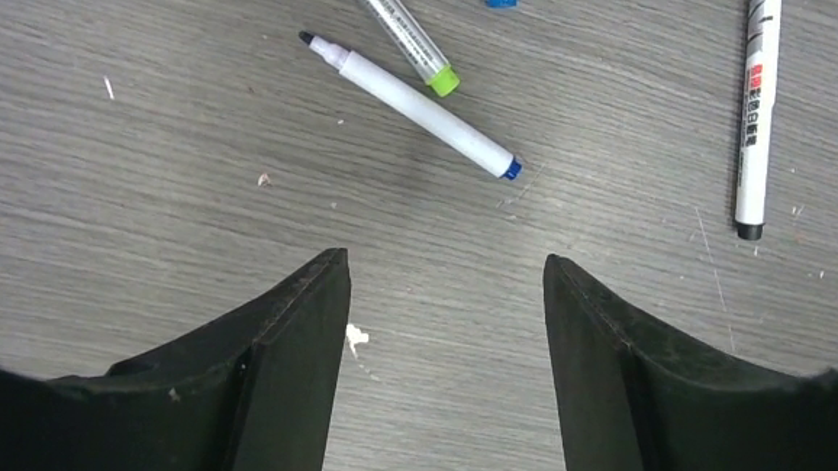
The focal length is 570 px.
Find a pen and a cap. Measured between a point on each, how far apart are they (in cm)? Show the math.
Pen: at (354, 67), depth: about 18.9 cm
Cap: at (444, 81), depth: about 18.8 cm
Difference in the image plane: about 3.0 cm
Depth difference = 18.9 - 18.8 = 0.1 cm
Total distance = sqrt(difference in the image plane^2 + depth difference^2) = sqrt(3.0^2 + 0.1^2) = 3.0 cm
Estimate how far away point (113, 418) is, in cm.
4.8
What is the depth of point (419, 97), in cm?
19.5
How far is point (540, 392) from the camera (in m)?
0.238
